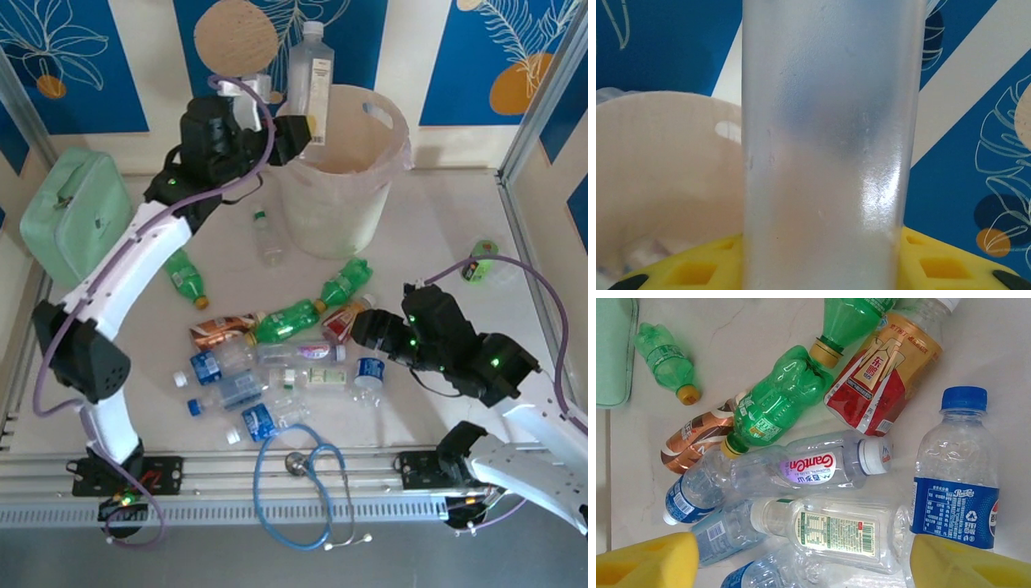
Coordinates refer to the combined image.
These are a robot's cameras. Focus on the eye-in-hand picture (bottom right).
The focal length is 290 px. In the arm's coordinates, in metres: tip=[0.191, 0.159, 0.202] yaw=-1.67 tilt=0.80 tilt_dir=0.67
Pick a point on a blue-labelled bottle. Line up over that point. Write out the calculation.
Blue-labelled bottle: pixel (954, 489)
Going straight down, the gripper lands at: (917, 504)
Gap right in the image ≈ 0.025 m
Gap up in the image ≈ 0.012 m
Image right, in the arm's axes = (cos(yaw), sin(yaw)) = (cos(-1.67), sin(-1.67)) = (-0.099, -0.995)
Image up, in the arm's axes = (-sin(yaw), cos(yaw)) = (0.995, -0.099)
Move = gap right × image right + gap up × image up = 0.025 × (-0.099, -0.995) + 0.012 × (0.995, -0.099) = (0.009, -0.026) m
New position = tip + move = (0.191, 0.159) + (0.009, -0.026) = (0.200, 0.133) m
Distance to move = √(0.009² + (-0.026)²) = 0.028 m
Lined up before moving (within 0.02 m)? 0.028 ≥ 0.02, so no
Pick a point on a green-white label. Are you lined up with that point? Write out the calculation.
Green-white label: pixel (838, 529)
Going straight down, the gripper lands at: (917, 504)
Gap right in the image ≈ -0.061 m
Gap up in the image ≈ -0.025 m
Image right, in the arm's axes = (cos(yaw), sin(yaw)) = (cos(-1.67), sin(-1.67)) = (-0.099, -0.995)
Image up, in the arm's axes = (-sin(yaw), cos(yaw)) = (0.995, -0.099)
Move = gap right × image right + gap up × image up = -0.061 × (-0.099, -0.995) + (-0.025) × (0.995, -0.099) = (-0.019, 0.063) m
New position = tip + move = (0.191, 0.159) + (-0.019, 0.063) = (0.172, 0.222) m
Distance to move = √((-0.019)² + 0.063²) = 0.066 m
Lined up (within 0.02 m)? 0.066 ≥ 0.02, so no
